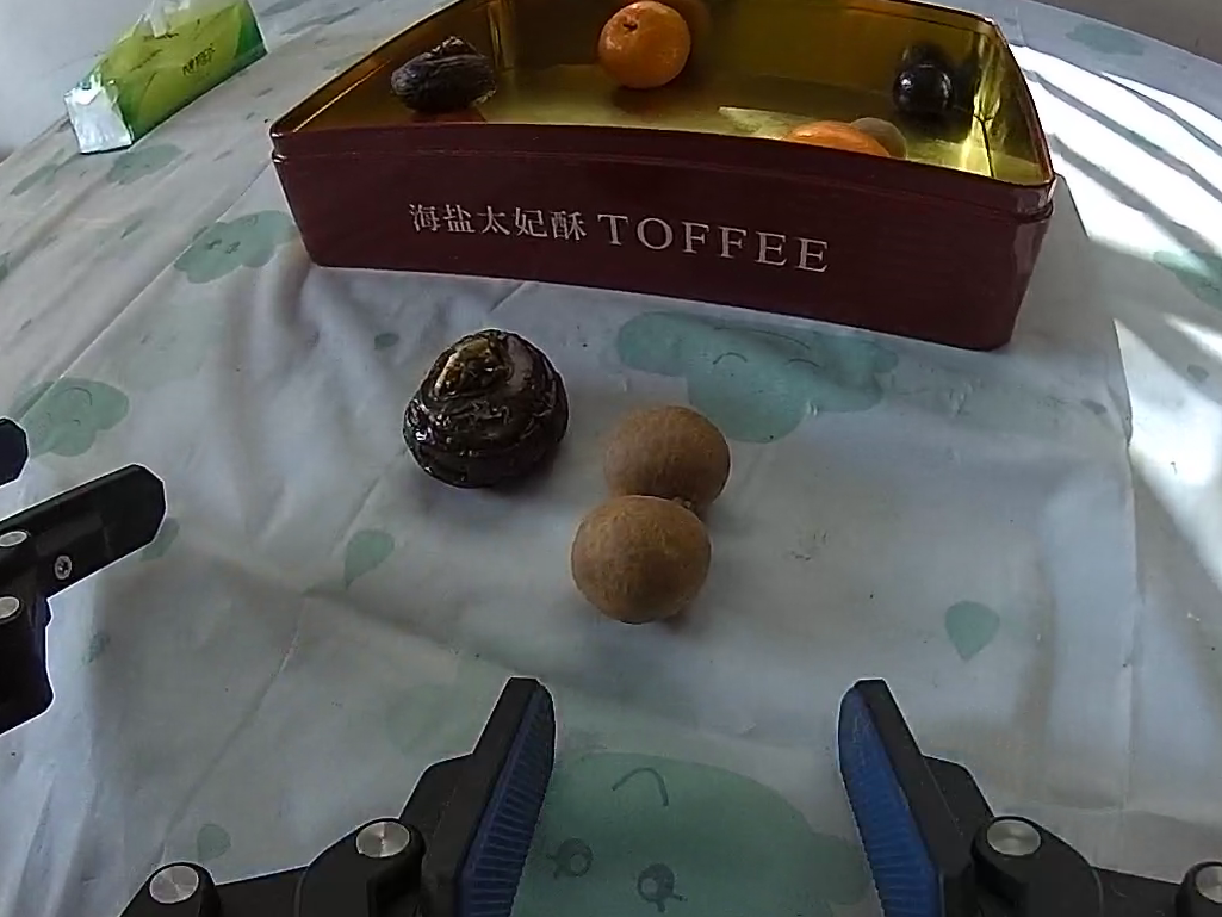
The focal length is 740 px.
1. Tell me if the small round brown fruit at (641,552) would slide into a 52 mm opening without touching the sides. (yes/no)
yes
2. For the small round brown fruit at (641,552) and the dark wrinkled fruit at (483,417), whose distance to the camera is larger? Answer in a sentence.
That would be the dark wrinkled fruit.
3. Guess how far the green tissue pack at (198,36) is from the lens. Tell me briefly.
Close to 340 mm.
